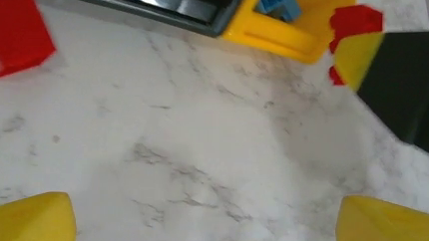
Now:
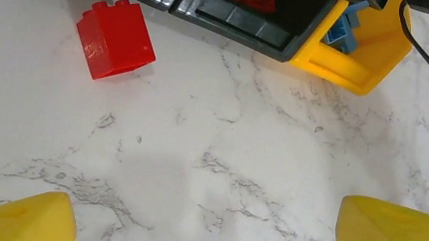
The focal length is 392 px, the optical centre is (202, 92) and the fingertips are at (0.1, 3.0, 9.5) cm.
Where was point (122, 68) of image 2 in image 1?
[15, 64]
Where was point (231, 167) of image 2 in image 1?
[170, 156]
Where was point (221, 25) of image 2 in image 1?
[135, 4]
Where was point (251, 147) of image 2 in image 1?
[192, 132]
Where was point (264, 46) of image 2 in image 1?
[190, 22]
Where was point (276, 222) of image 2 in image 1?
[227, 207]
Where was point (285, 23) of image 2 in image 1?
out of view
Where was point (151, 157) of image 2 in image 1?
[71, 157]
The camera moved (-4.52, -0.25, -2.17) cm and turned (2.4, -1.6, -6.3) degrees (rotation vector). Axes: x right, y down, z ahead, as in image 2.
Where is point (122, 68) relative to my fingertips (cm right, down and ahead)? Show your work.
Same point in image 1: (15, 64)
Lens distortion: small
Corrected for the turn = (15, 64) rotated by (-2.4, 1.6, 6.3) degrees = (32, 61)
Disparity in x = 32 - 122 = -90 px
Pixels from centre = 32 - 202 = -170 px
Depth = (focal length * move right - pixels from centre * move ahead) / disparity = (392 * (-4.52) - (-170) * (-2.17)) / (-90) = (-1771.84 - 368.9) / (-90) = -2140.74 / (-90) = 23.8 cm
Right of the camera = (x - centre x) * depth / focal length = (122 - 202) * 23.8 / 392 = -4.9 cm
Down from the camera = (y - centre y) * depth / focal length = (68 - 92) * 23.8 / 392 = -1.5 cm
Offset = (right, down, depth) - fingertips = (-4.9, -1.5, 23.8) - (0.1, 3.0, 9.5) = (-5.0, -4.5, 14.3) cm
If I closed now, would that point be between the fingertips? no
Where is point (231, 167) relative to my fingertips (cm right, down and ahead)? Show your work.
Same point in image 1: (170, 156)
Lens distortion: small
Corrected for the turn = (170, 156) rotated by (-2.4, 1.6, 6.3) degrees = (173, 169)
Disparity in x = 173 - 231 = -58 px
Pixels from centre = 173 - 202 = -29 px
Depth = (focal length * move right - pixels from centre * move ahead) / disparity = (392 * (-4.52) - (-29) * (-2.17)) / (-58) = (-1771.84 - 62.93) / (-58) = -1834.77 / (-58) = 31.6 cm
Right of the camera = (x - centre x) * depth / focal length = (231 - 202) * 31.6 / 392 = 2.3 cm
Down from the camera = (y - centre y) * depth / focal length = (167 - 92) * 31.6 / 392 = 6.0 cm
Offset = (right, down, depth) - fingertips = (2.3, 6.0, 31.6) - (0.1, 3.0, 9.5) = (2.2, 3.0, 22.1) cm
If I closed now, would that point be between the fingertips? no
